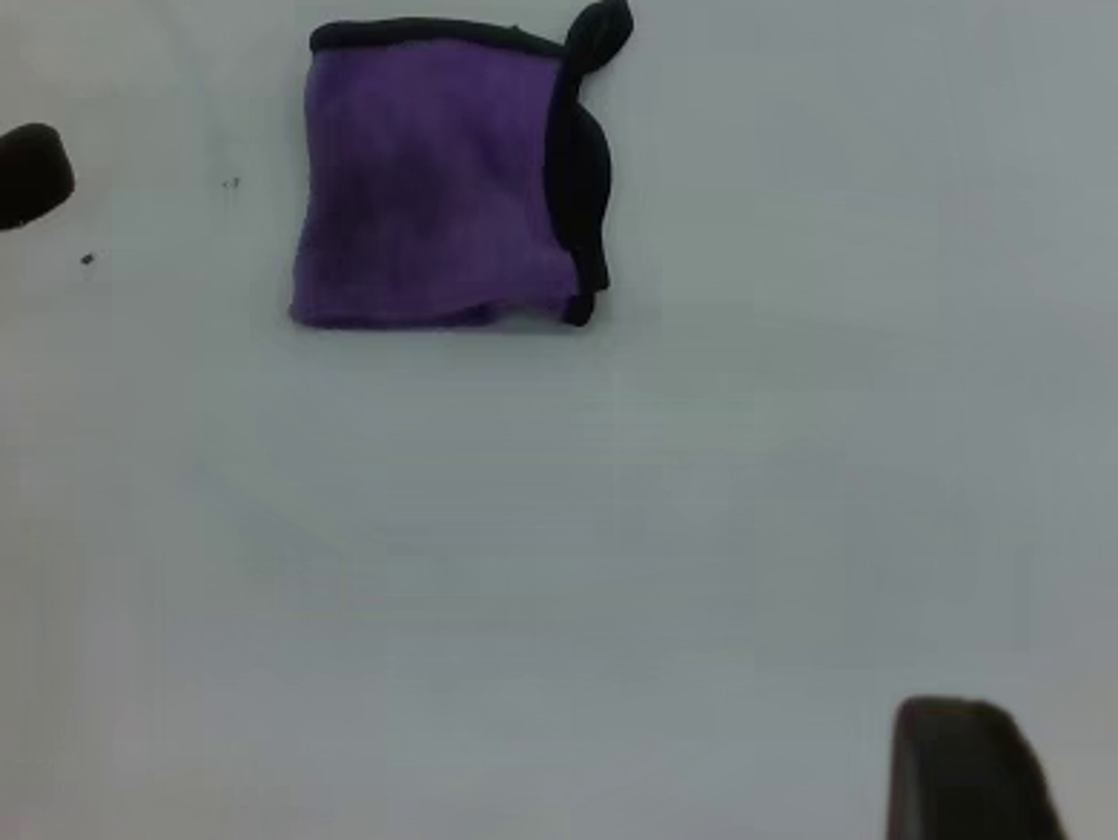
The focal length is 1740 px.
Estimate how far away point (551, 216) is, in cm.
57.0
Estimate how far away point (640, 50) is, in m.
0.629
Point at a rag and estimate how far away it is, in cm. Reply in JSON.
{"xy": [434, 182], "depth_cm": 58.5}
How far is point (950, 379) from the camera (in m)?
0.553
